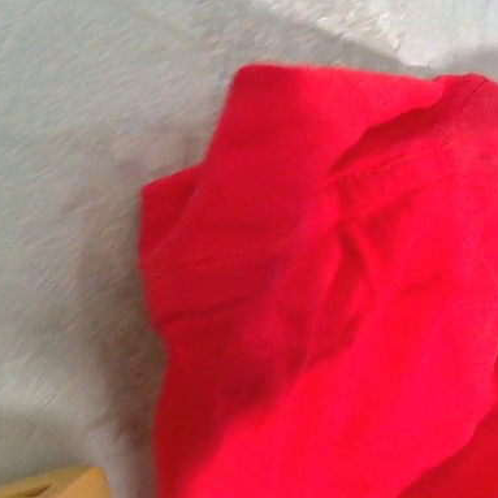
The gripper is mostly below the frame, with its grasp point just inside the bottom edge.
[request] What side-to-side motion aligns the claw with the red cloth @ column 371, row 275? Give it in inches. Positive means right.
[reply] 0.5
[request] What's the depth to the red cloth? Give it in inches.
[reply] 4.8
[request] Which one, up or down in the camera frame, makes the tool point straight at the red cloth?
[reply] up
